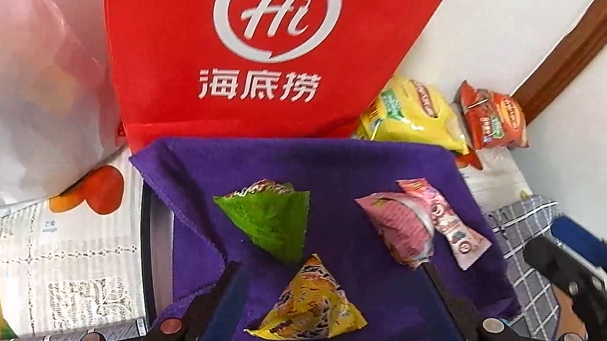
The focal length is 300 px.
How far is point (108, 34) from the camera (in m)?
0.127
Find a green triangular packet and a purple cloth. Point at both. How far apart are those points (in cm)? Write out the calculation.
Green triangular packet: at (268, 224), depth: about 21.5 cm
Purple cloth: at (347, 163), depth: about 30.6 cm
Difference in the image plane: about 8.1 cm
Depth difference = 30.6 - 21.5 = 9.1 cm
Distance = sqrt(difference in the image plane^2 + depth difference^2) = sqrt(8.1^2 + 9.1^2) = 12.2 cm
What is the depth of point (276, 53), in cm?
19.5
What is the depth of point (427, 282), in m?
0.097
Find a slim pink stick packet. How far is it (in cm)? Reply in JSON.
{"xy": [450, 229], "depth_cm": 29.3}
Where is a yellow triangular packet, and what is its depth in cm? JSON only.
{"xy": [310, 306], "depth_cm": 17.7}
